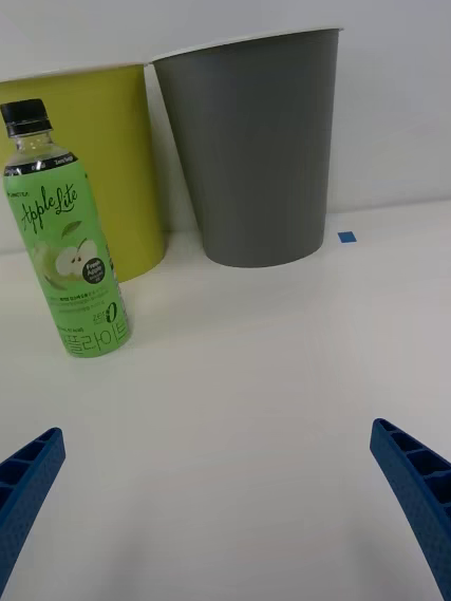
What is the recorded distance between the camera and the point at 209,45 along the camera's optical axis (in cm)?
37.0

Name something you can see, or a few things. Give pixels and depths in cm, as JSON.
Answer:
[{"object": "light green bin", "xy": [114, 155], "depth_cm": 44.5}, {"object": "gray bin", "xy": [258, 145], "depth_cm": 42.0}, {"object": "small green plastic bottle", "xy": [66, 252], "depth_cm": 32.2}]

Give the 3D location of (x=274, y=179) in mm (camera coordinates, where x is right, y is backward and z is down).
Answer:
(51, -440, -127)

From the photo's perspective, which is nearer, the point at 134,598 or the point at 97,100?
the point at 134,598

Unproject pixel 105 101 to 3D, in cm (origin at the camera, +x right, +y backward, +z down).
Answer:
(-12.0, -41.5, -19.8)

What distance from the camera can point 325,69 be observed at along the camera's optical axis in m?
0.410

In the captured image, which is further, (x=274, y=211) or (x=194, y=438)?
(x=274, y=211)

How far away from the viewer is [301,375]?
0.311 metres

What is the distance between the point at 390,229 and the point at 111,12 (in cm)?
44.1

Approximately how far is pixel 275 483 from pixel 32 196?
0.255m

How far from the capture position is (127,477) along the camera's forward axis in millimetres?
246

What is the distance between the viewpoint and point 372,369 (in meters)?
0.307

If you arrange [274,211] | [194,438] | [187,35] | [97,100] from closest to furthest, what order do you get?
[194,438], [97,100], [274,211], [187,35]

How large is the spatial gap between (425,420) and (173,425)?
16.2cm

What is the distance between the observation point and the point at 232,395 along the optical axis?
0.300 meters

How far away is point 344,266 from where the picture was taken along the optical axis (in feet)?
1.535

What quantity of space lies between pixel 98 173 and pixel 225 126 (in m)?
0.142

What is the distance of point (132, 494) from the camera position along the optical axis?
235mm
